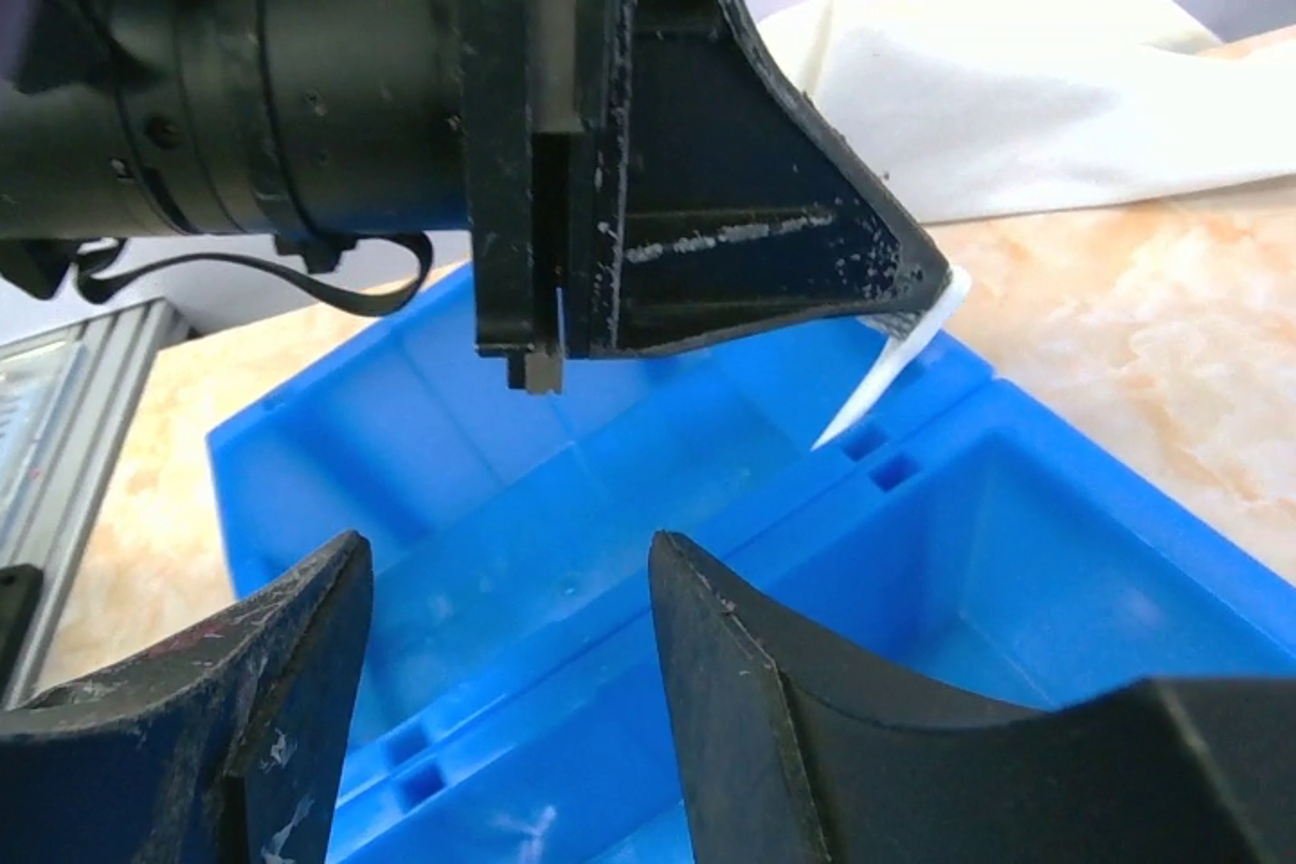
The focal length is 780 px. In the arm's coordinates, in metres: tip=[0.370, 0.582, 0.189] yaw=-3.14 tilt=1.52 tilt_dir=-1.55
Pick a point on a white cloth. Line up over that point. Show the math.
White cloth: at (1019, 107)
Spot straight below the gripper: (582, 643)
Offset right in the image ≈ 0.177 m
Offset up in the image ≈ 0.215 m
Image right, in the arm's axes = (cos(yaw), sin(yaw)) = (cos(-3.14), sin(-3.14)) = (-1.000, -0.002)
Image up, in the arm's axes = (-sin(yaw), cos(yaw)) = (0.002, -1.000)
Move = offset right × image right + offset up × image up = 0.177 × (-1.000, -0.002) + 0.215 × (0.002, -1.000) = (-0.177, -0.215) m
Goal = tip + move = (0.370, 0.582) + (-0.177, -0.215) = (0.193, 0.367) m
Distance to move = √((-0.177)² + (-0.215)²) = 0.278 m
Lined up before the move (within 0.02 m)? 0.278 ≥ 0.02, so no
